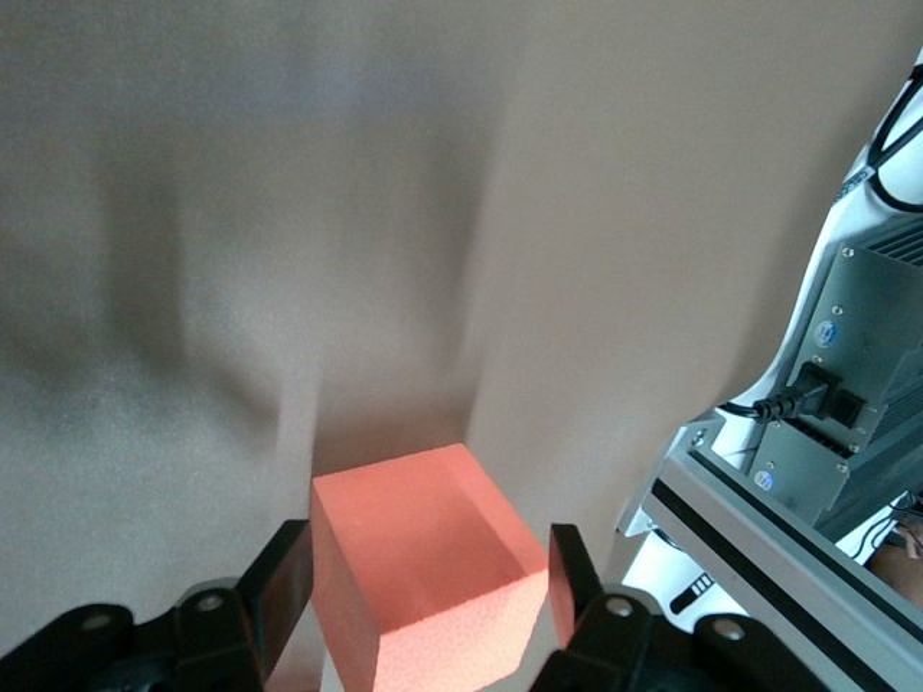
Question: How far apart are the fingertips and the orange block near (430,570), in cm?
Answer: Approximately 0.4 centimetres.

